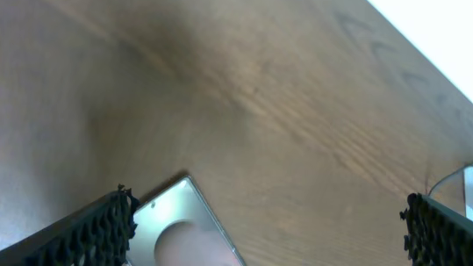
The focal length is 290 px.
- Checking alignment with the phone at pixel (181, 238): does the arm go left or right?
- Left.
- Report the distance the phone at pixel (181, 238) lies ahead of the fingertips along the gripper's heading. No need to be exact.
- 11 cm.
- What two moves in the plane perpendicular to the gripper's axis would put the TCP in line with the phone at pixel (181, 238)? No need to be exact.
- 9 cm to the left and 15 cm down.
